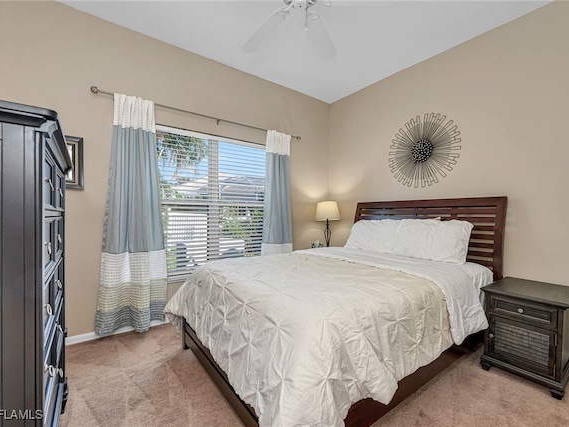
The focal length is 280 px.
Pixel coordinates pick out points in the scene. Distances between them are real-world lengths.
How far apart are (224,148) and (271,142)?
0.64 meters

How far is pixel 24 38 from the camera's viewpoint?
2.35 meters

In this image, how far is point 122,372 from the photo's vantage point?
2.09 m

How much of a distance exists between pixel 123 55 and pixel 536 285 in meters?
4.23

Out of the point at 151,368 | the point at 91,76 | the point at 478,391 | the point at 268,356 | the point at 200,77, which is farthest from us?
the point at 200,77

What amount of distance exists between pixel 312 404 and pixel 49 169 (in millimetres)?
1393

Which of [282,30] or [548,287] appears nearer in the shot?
[548,287]

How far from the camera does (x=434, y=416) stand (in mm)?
1576

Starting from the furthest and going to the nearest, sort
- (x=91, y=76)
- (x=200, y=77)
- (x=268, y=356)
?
(x=200, y=77), (x=91, y=76), (x=268, y=356)

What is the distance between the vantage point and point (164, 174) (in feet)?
10.0

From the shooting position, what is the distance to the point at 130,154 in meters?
2.71

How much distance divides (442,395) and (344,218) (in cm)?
267

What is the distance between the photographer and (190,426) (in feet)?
5.10

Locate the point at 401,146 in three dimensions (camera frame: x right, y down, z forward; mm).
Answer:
(1458, -833, 3370)

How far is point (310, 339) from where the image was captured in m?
1.17

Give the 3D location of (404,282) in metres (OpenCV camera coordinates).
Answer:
(0.78, 0.44, 1.75)

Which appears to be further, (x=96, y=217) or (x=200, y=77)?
(x=200, y=77)

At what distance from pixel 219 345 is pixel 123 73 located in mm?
2712

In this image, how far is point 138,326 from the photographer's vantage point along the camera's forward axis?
2702 mm

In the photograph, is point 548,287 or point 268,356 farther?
point 548,287

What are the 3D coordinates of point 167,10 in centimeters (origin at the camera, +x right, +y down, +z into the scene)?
(-104, -181, 250)

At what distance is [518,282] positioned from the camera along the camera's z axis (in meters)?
2.24

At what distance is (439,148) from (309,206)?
1.91 meters
